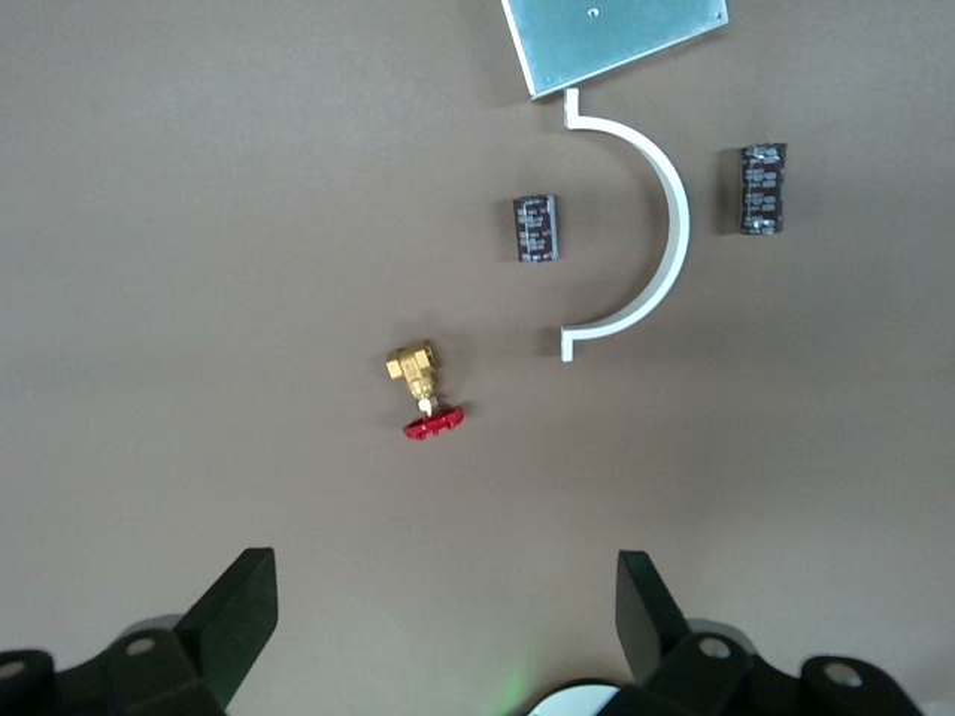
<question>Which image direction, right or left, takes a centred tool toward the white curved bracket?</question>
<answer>right</answer>
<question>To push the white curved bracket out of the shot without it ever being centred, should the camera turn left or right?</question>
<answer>left</answer>
